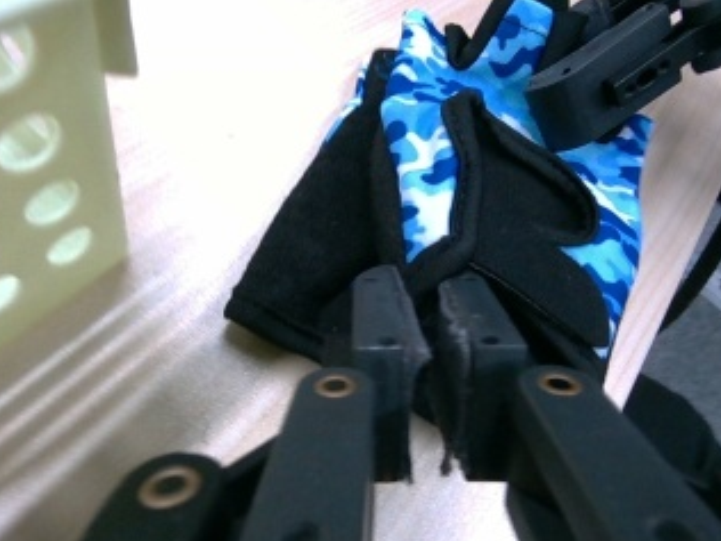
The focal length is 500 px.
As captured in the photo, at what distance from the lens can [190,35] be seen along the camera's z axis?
0.538 feet

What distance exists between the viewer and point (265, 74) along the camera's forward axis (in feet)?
0.542

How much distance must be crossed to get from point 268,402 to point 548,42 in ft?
0.434

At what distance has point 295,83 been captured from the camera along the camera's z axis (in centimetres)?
16.7

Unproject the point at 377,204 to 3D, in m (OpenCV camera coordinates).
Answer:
(0.004, -0.016, 0.122)

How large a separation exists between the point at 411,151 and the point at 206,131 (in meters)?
0.061

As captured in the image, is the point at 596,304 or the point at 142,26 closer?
the point at 596,304

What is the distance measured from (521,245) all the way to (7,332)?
0.357 ft

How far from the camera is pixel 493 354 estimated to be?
0.070 metres

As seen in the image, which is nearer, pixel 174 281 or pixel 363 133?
pixel 174 281

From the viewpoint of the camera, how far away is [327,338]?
0.325 feet

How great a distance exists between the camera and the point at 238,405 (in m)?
0.115

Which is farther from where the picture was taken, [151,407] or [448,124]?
[448,124]

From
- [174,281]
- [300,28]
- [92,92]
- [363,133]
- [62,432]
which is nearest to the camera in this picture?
[92,92]

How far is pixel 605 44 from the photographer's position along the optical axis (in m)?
0.122

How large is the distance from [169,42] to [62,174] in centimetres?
10.0

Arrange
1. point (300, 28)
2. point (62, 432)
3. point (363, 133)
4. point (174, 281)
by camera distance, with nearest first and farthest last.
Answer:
point (62, 432)
point (174, 281)
point (363, 133)
point (300, 28)

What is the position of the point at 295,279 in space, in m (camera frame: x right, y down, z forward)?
(-0.014, 0.002, 0.111)

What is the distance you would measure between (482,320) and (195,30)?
0.145 m

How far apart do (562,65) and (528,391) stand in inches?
4.06

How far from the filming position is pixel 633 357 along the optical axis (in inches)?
6.01

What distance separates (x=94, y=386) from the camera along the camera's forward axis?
10.8 centimetres

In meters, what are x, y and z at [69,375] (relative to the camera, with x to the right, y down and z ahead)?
(-0.062, 0.023, 0.108)
